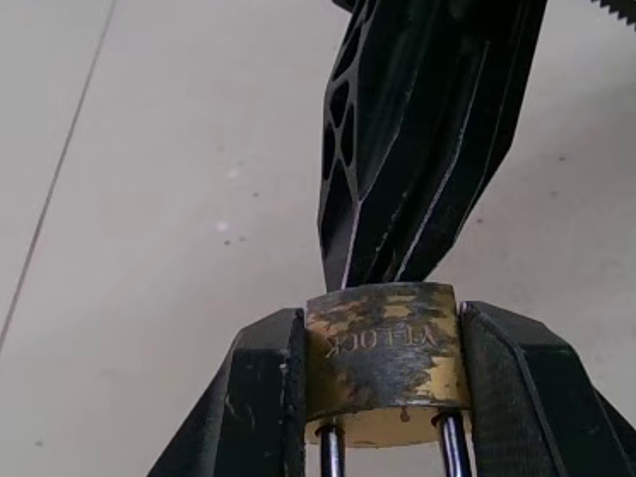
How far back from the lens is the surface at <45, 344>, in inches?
I'd say 11.0in.

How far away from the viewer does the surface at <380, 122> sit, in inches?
About 4.5in.

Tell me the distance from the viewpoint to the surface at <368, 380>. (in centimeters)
Around 9.0cm.

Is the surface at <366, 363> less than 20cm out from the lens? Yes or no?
yes

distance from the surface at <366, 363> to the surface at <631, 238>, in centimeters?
Looks like 18.1cm.

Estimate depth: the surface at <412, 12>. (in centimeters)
Depth: 12.1cm.

